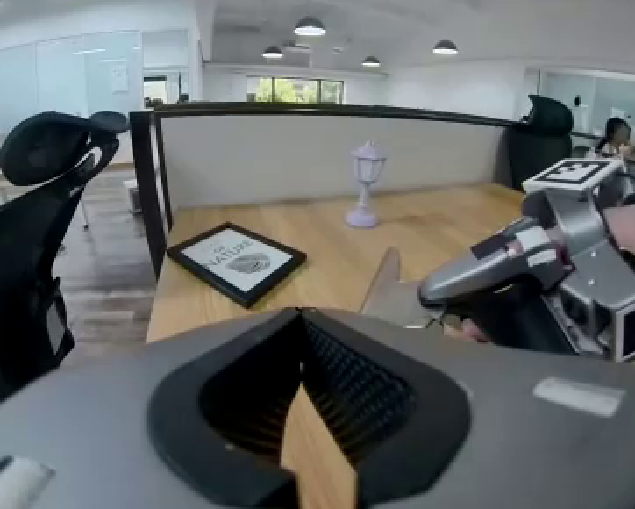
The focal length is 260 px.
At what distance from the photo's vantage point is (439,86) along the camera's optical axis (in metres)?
5.09

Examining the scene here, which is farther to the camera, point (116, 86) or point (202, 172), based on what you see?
point (116, 86)

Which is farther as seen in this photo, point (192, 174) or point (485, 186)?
point (485, 186)

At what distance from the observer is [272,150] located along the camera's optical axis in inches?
24.97

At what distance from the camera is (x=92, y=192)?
8.210ft

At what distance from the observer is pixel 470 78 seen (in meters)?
4.67

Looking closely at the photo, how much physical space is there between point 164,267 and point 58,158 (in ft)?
0.91

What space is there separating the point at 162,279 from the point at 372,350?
1.337ft

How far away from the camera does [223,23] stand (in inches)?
167.29

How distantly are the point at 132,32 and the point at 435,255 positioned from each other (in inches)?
207.26

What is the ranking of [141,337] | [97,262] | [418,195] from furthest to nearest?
1. [97,262]
2. [141,337]
3. [418,195]

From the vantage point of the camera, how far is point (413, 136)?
77.5 centimetres

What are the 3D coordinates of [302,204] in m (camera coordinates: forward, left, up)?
(0.695, 0.040, 0.132)

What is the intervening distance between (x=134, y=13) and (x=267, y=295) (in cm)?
525.2

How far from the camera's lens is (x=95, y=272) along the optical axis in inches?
56.88

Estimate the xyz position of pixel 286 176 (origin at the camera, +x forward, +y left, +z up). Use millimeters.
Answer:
(684, 83, 207)

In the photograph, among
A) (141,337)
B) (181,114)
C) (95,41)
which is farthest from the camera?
(95,41)

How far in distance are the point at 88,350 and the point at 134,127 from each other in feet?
3.51

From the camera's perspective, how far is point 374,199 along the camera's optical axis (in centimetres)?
76.4

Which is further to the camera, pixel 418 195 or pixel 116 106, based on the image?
pixel 116 106

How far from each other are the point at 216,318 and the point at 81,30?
544.8 centimetres

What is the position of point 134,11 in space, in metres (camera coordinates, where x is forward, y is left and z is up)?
(2.531, 3.030, 3.738)

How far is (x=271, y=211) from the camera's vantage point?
0.65 meters
